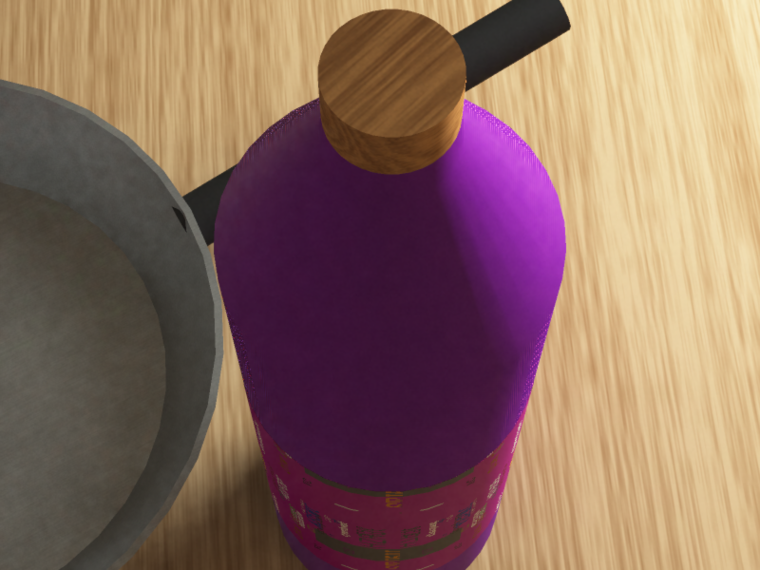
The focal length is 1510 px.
500 mm: is the bottle at pixel (389, 300) farther than that from the camera?
No.
which one is more distant the spot at pixel (311, 105) or the spot at pixel (52, 62)
The spot at pixel (52, 62).
Give me the depth of the spot at pixel (212, 290). Give it in mm.
Roughly 574 mm.
Can you tell how far the spot at pixel (628, 106) is from the camera? Give it in mm.
Roughly 657 mm.
Determine the distance from the bottle at pixel (389, 300) to the spot at pixel (52, 62). Give it in mm.
Roughly 373 mm.
Depth to the spot at pixel (38, 253), please. Give it in mm.
Roughly 625 mm.
